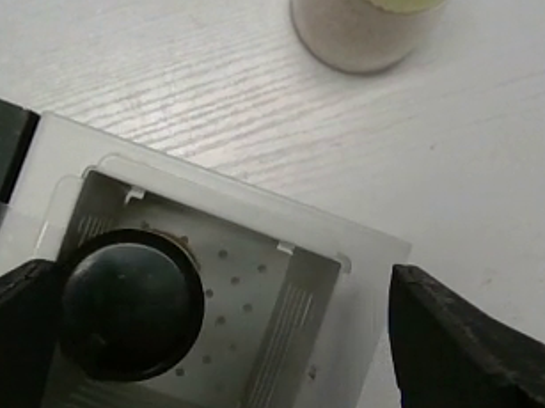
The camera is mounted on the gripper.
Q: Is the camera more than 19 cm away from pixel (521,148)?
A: yes
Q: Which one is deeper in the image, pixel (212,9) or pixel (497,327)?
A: pixel (212,9)
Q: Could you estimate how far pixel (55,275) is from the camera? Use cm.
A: 14.8 cm
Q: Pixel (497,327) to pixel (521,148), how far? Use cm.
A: 24.7 cm
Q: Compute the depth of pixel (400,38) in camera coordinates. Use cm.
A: 28.3 cm
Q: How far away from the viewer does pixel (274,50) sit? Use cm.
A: 32.2 cm
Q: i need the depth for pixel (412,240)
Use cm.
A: 32.7 cm
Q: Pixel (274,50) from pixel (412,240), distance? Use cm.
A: 10.9 cm
